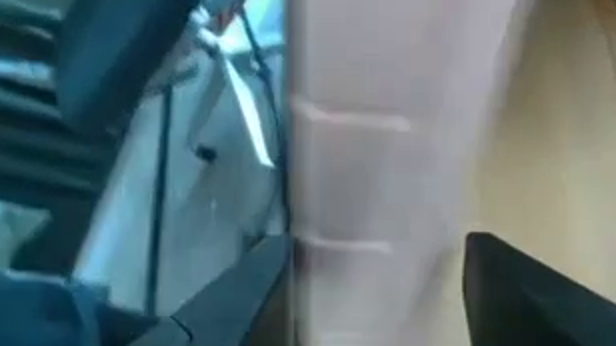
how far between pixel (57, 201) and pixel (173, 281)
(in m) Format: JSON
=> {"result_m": 0.55}
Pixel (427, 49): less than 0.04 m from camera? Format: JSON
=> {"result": false}
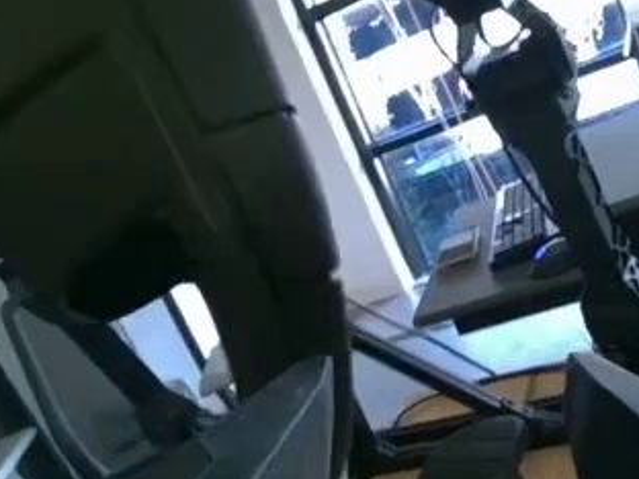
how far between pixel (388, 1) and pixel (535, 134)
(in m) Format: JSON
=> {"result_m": 3.33}
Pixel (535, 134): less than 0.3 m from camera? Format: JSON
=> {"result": false}
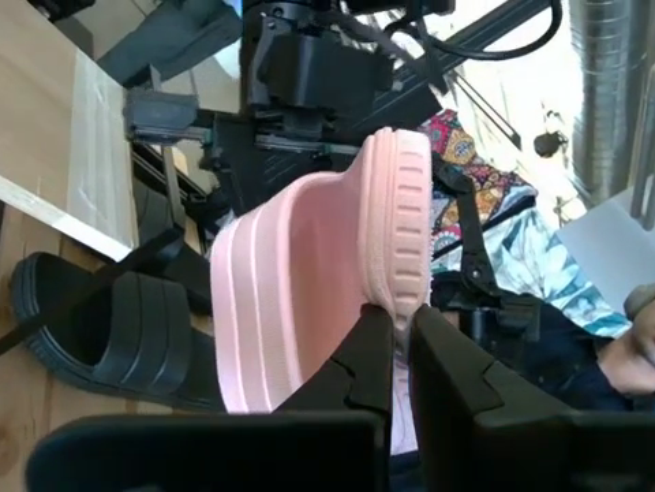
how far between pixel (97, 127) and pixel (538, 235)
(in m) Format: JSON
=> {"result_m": 2.21}
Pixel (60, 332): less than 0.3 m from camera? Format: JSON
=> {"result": false}
